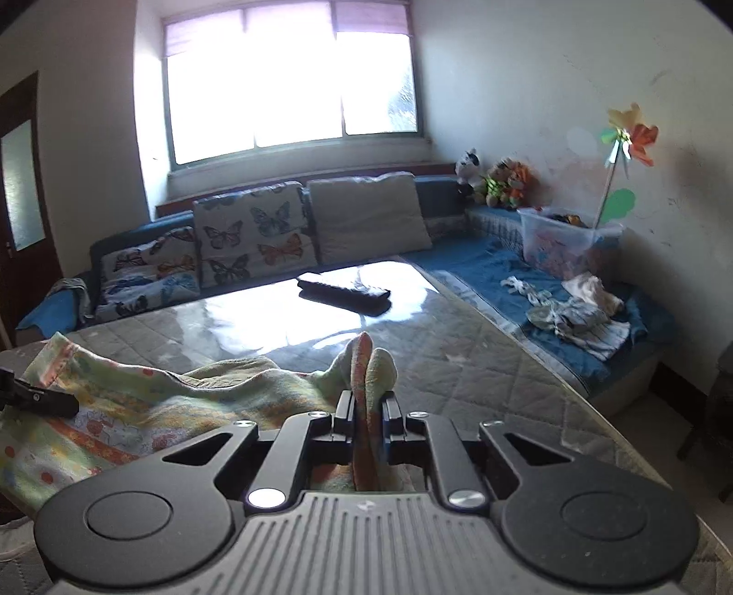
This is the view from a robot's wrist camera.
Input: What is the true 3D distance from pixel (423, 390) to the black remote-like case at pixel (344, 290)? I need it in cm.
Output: 23.0
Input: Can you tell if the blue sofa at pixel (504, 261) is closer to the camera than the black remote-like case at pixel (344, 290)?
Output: no
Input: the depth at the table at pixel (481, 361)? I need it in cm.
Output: 32.9
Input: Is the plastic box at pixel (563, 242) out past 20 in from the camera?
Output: yes
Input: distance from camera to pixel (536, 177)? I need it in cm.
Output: 147.3
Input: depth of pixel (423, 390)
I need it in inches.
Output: 11.9
